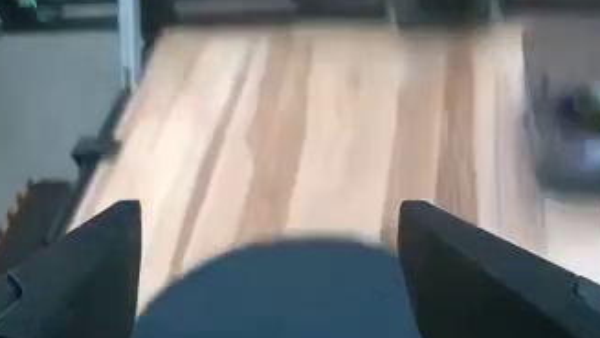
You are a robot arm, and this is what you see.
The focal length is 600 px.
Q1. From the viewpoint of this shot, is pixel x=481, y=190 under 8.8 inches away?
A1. No

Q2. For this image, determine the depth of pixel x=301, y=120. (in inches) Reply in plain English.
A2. In camera coordinates, pixel x=301, y=120 has a depth of 25.2 inches.

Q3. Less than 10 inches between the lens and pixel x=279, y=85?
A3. No

